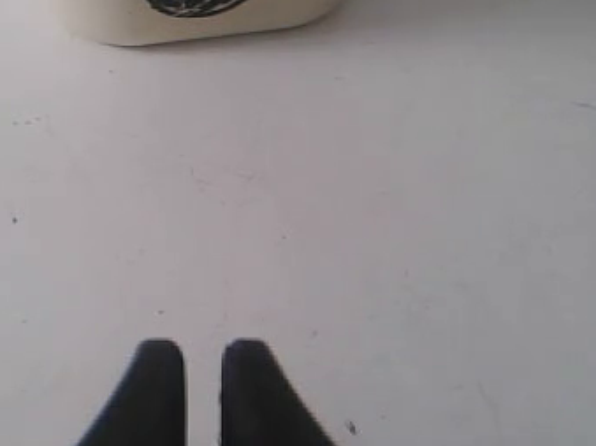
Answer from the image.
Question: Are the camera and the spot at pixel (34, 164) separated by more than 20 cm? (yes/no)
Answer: Yes

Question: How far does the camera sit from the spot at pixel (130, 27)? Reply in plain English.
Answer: Maybe 39.0 cm.

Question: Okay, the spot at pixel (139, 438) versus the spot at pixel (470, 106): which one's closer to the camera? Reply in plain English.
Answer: That would be the spot at pixel (139, 438).

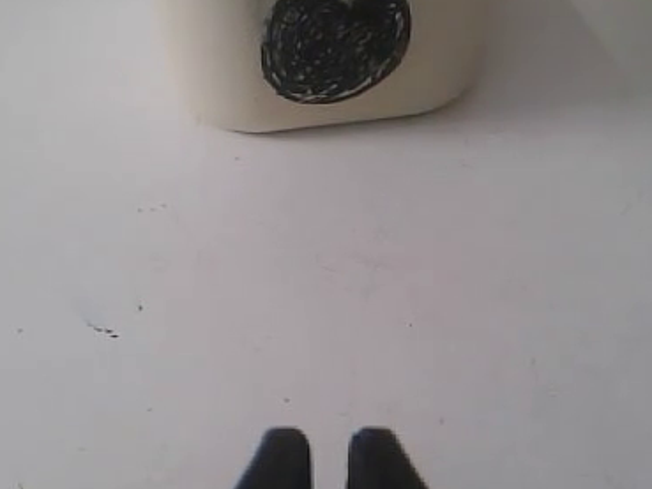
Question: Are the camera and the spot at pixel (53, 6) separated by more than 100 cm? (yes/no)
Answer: No

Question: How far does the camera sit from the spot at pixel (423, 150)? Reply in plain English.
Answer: Maybe 40.8 cm.

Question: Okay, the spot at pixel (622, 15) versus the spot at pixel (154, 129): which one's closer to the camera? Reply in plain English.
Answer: That would be the spot at pixel (154, 129).

